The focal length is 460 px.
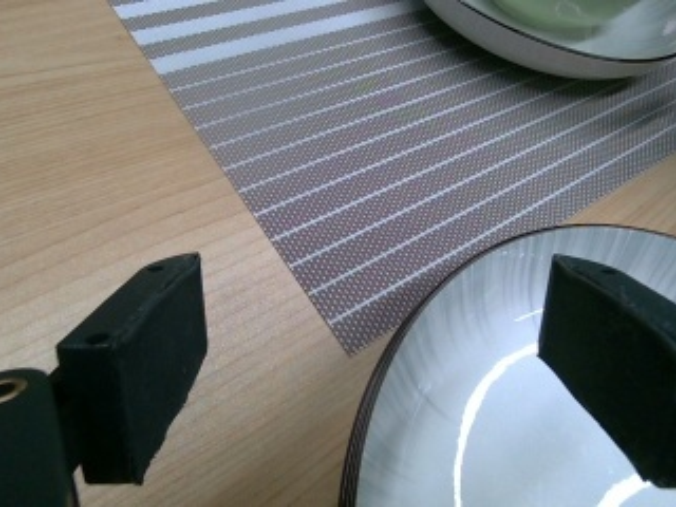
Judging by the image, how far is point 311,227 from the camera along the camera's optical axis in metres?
0.176

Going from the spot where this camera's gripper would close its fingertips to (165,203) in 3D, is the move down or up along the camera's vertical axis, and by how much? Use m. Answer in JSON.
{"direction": "up", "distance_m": 0.026}

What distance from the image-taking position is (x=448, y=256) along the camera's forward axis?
0.180 metres

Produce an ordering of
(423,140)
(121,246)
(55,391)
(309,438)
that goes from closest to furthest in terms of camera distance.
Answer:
1. (55,391)
2. (309,438)
3. (121,246)
4. (423,140)

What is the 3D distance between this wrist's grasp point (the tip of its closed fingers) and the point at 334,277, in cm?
5.3

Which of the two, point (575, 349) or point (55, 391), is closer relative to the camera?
point (55, 391)

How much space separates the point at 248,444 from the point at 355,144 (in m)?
0.130

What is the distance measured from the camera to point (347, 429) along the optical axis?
13.9 cm

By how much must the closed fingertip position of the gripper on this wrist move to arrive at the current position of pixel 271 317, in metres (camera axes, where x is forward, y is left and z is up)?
(0.040, 0.030, -0.014)

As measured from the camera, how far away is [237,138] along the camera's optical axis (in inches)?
7.59

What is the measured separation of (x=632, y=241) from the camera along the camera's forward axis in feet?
0.488

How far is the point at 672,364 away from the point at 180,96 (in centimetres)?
19.8

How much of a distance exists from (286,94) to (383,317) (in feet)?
0.383

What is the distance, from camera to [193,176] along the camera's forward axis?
0.179m

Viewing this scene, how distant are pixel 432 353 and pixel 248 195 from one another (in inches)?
3.70

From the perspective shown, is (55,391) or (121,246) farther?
(121,246)

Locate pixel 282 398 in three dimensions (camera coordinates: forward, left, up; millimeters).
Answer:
(140, 17, -44)

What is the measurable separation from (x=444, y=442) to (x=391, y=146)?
0.127 meters

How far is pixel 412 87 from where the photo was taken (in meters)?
0.232

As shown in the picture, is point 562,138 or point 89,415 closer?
point 89,415

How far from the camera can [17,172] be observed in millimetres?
166

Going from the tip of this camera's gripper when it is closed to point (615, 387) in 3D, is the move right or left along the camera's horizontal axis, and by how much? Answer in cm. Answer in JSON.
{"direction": "right", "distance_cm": 4.0}

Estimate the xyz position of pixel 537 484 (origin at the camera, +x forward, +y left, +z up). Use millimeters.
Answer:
(135, -59, -68)

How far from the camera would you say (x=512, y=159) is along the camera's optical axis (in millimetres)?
216

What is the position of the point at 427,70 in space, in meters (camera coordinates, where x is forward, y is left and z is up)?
(0.241, -0.047, 0.096)

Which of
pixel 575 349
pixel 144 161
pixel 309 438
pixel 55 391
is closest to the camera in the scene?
pixel 55 391

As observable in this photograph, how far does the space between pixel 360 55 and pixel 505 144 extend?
0.087 m
